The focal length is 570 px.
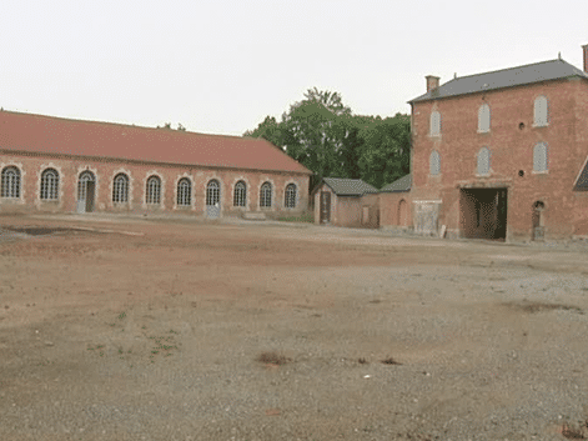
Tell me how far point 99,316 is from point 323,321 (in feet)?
10.8

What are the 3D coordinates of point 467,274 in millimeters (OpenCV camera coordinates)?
(4576, 1416, 14832)

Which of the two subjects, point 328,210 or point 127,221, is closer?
point 127,221

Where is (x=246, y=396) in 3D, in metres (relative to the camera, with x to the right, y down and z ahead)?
(-0.43, 1.62, 5.21)

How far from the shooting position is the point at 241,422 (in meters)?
4.59

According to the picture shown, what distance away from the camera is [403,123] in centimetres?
5113

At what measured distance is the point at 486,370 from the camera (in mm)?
6178

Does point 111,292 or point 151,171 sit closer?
point 111,292

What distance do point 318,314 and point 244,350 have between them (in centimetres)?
242

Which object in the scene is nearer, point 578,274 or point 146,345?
point 146,345

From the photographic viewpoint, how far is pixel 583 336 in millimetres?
7802

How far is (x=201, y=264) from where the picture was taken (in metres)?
15.4

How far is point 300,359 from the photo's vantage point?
648 centimetres

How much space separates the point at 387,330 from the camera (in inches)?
315

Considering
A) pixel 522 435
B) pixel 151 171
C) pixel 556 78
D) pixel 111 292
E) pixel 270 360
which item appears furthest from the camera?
pixel 151 171

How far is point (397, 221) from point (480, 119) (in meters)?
9.41

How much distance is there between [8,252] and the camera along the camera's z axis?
1609cm

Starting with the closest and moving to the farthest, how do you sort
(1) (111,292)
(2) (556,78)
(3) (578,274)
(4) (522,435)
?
(4) (522,435) < (1) (111,292) < (3) (578,274) < (2) (556,78)

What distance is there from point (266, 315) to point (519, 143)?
2868 cm

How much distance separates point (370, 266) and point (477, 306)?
20.2 ft

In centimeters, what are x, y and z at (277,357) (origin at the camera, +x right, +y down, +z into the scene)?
(-18, 158, 650)

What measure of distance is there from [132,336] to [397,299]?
5138 millimetres

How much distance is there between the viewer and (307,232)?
33923 mm
